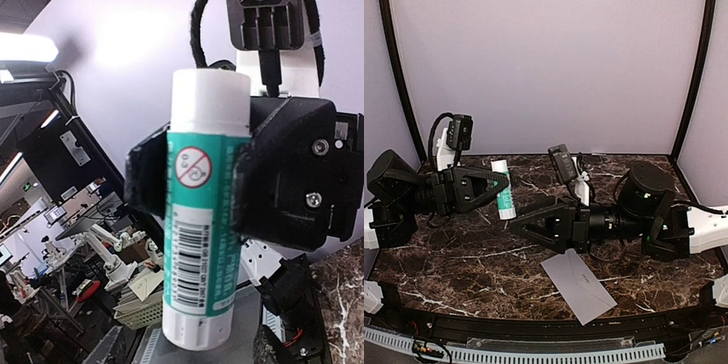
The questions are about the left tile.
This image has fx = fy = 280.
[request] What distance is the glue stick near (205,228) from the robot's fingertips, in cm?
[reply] 5.0
